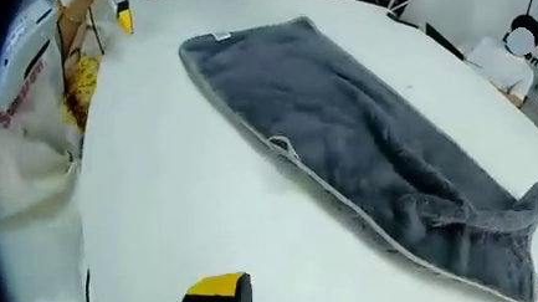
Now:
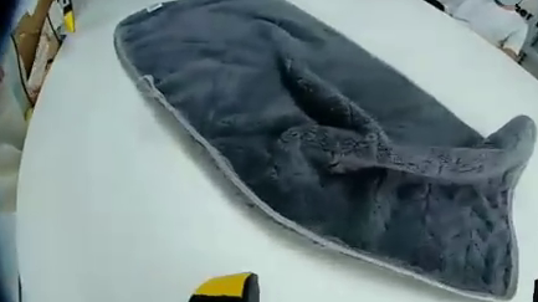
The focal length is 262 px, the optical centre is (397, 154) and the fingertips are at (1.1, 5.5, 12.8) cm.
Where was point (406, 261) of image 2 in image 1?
[480, 282]
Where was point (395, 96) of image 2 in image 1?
[458, 165]
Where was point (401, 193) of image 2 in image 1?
[472, 239]
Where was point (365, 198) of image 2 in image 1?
[455, 243]
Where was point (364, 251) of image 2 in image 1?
[462, 277]
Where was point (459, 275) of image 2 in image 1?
[506, 291]
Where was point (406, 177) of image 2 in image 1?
[475, 229]
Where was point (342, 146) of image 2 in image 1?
[446, 211]
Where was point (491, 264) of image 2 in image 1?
[522, 284]
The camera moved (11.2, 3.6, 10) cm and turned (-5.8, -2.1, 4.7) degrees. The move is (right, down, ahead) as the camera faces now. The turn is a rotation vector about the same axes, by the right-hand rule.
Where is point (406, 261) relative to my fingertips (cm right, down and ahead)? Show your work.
Same point in image 1: (480, 282)
Lens distortion: too large to triangulate
Depth by eye ≈ 18.2 cm
Right of the camera ≈ 0.7 cm
Down from the camera ≈ 7.9 cm
From the fingertips = (right, down, depth) − fingertips = (0.7, 7.9, 18.2) − (1.1, 5.5, 12.8) = (-0.4, 2.4, 5.4) cm
Between the fingers? no
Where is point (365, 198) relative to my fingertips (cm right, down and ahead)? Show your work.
Same point in image 1: (455, 243)
Lens distortion: small
Corrected for the turn = (455, 243) rotated by (5.8, 2.1, -4.7) degrees = (469, 210)
Disparity in x = 469 − 365 = 104 px
Pixels from centre = 469 − 397 = 72 px
Depth = (focal length × move right − pixels from centre × move ahead) ÷ disparity = (262 × 11.2 − 72 × 10) ÷ 104 = (2934.4 − 720) ÷ 104 = 2214.4 ÷ 104 = 21.3 cm
Right of the camera = (x − centre x) × depth ÷ focal length = (365 − 397) × 21.3 ÷ 262 = -2.6 cm
Down from the camera = (y − centre y) × depth ÷ focal length = (198 − 154) × 21.3 ÷ 262 = 3.6 cm
From the fingertips = (right, down, depth) − fingertips = (-2.6, 3.6, 21.3) − (1.1, 5.5, 12.8) = (-3.7, -1.9, 8.5) cm
Between the fingers? no
